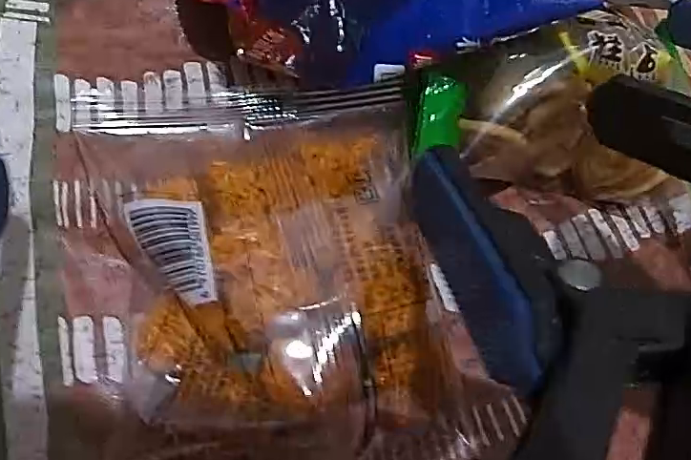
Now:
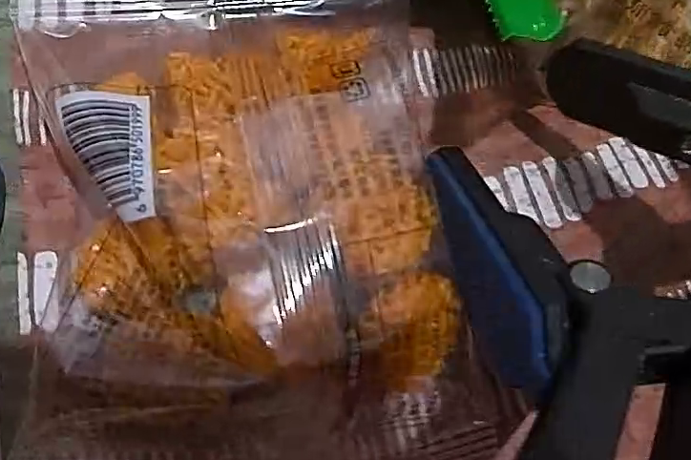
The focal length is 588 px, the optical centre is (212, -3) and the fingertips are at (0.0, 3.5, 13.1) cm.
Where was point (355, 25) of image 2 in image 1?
[361, 134]
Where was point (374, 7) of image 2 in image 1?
[376, 116]
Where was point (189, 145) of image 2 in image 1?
[235, 240]
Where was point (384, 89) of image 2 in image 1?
[387, 190]
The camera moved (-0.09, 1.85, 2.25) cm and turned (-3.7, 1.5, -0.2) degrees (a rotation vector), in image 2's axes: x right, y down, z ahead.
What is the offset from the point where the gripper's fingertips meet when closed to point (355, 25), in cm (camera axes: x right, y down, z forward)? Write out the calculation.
Match in image 1: (361, 134)
Lens distortion: small
Corrected for the turn = (361, 134) rotated by (3.7, -1.5, 0.2) degrees = (343, 94)
Disparity in y = 94 - 25 = 69 px
Pixels from centre = 94 - (-3) = 97 px
Depth = (focal length × move down - pixels from centre × move ahead) / disparity = (588 × 1.85 - 97 × 2.25) / 69 = (1087.8 - 218.25) / 69 = 869.55 / 69 = 12.6 cm
Right of the camera = (x - centre x) × depth / focal length = (355 - 212) × 12.6 / 588 = 3.1 cm
Down from the camera = (y - centre y) × depth / focal length = (25 - (-3)) × 12.6 / 588 = 0.6 cm
From the fingertips = (right, down, depth) - fingertips = (3.1, 0.6, 12.6) - (0.0, 3.5, 13.1) = (3.1, -2.9, -0.5) cm
Would closing now pinch that exact spot? no
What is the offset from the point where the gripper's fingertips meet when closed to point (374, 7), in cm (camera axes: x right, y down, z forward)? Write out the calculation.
Match in image 1: (376, 116)
Lens distortion: small
Corrected for the turn = (376, 116) rotated by (3.7, -1.5, 0.2) degrees = (358, 77)
Disparity in y = 77 - 7 = 70 px
Pixels from centre = 77 - (-3) = 80 px
Depth = (focal length × move down - pixels from centre × move ahead) / disparity = (588 × 1.85 - 80 × 2.25) / 70 = (1087.8 - 180) / 70 = 907.8 / 70 = 13.0 cm
Right of the camera = (x - centre x) × depth / focal length = (374 - 212) × 13.0 / 588 = 3.6 cm
Down from the camera = (y - centre y) × depth / focal length = (7 - (-3)) × 13.0 / 588 = 0.2 cm
From the fingertips = (right, down, depth) - fingertips = (3.6, 0.2, 13.0) - (0.0, 3.5, 13.1) = (3.6, -3.3, -0.1) cm
Would closing now pinch that exact spot? no
